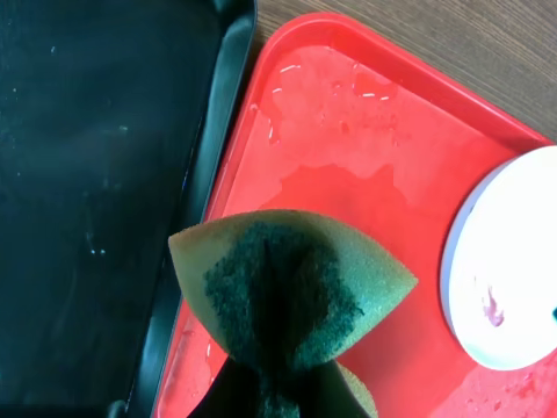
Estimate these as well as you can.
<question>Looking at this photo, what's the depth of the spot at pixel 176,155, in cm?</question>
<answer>About 20.9 cm</answer>
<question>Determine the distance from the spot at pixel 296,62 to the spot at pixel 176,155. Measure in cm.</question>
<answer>About 9.0 cm</answer>
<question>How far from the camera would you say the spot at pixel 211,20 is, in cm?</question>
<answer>About 20.4 cm</answer>
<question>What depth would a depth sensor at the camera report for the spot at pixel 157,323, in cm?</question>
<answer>About 21.6 cm</answer>
